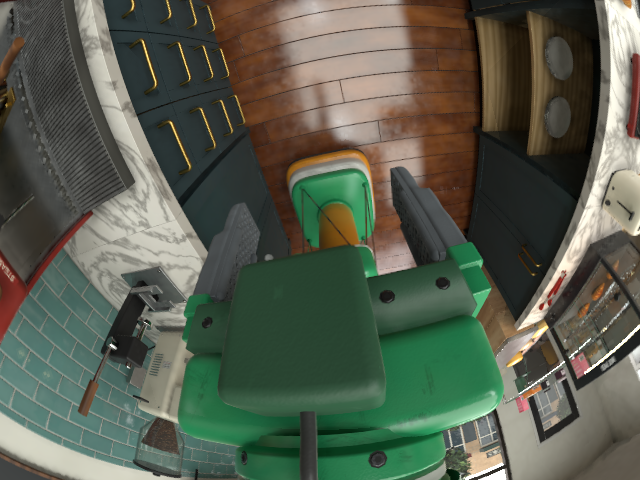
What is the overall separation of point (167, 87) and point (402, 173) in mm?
694

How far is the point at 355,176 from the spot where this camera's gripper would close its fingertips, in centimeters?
96.5

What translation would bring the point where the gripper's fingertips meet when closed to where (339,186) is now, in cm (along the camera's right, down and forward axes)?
(9.1, -22.3, 94.4)

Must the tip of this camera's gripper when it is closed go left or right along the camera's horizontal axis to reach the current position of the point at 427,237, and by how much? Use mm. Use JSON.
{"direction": "right", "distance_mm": 45}

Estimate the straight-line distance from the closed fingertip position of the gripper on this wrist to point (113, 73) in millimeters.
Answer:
523

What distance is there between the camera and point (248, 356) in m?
0.041

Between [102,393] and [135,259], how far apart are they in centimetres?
61.8

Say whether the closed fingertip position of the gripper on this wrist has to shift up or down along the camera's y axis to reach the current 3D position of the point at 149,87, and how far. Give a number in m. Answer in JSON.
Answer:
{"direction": "up", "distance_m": 0.355}

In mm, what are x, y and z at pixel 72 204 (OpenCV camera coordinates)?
(-617, -88, 370)

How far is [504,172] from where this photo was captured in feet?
3.149

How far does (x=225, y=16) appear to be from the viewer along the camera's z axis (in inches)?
30.38

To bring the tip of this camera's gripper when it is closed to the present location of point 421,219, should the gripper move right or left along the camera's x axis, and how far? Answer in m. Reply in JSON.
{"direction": "right", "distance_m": 0.046}

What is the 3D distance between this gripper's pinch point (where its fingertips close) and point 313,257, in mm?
105

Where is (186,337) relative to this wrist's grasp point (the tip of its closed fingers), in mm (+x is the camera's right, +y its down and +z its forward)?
(-55, 65, -72)

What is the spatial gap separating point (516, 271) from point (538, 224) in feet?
1.088

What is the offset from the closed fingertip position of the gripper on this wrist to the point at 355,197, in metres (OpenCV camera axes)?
(0.170, -0.179, 0.982)

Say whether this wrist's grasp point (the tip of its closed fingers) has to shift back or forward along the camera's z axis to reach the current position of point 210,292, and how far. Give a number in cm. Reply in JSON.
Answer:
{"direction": "back", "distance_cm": 5.6}

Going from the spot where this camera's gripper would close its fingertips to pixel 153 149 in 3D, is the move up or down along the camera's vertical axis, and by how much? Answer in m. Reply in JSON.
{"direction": "up", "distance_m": 0.184}

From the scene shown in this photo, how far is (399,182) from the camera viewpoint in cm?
12.7

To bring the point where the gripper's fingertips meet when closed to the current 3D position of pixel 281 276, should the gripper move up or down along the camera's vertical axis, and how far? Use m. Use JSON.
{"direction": "down", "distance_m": 0.033}
